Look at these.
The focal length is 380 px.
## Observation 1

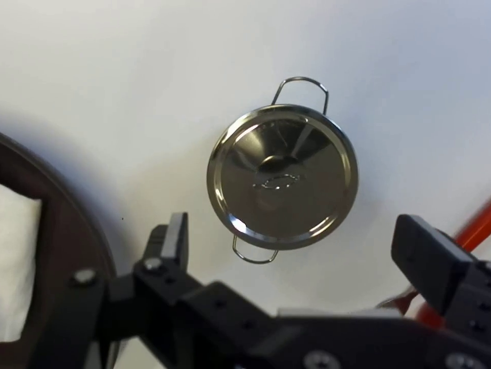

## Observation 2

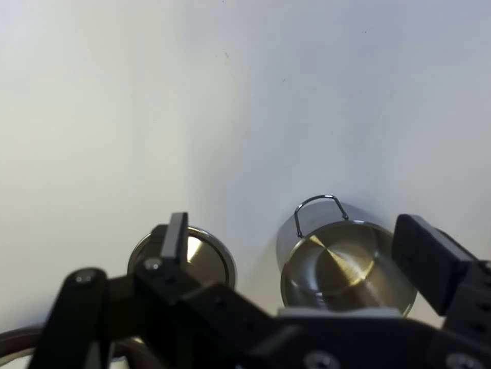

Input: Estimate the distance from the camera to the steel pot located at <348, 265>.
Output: 32.0 centimetres
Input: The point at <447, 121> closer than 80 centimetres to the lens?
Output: yep
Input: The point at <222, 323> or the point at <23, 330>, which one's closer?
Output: the point at <222, 323>
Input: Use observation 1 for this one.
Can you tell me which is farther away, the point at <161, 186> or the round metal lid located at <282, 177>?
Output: the point at <161, 186>
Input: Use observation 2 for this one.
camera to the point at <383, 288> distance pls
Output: 31.6 centimetres
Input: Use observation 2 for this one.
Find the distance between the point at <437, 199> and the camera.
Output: 33.1 centimetres
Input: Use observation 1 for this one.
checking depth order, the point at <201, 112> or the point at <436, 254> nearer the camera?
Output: the point at <436, 254>
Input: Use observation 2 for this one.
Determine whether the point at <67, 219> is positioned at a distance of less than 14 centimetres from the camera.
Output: nope
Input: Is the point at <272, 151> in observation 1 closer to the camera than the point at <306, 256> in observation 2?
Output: yep
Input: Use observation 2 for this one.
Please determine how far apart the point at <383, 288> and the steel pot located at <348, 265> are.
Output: 3.2 centimetres
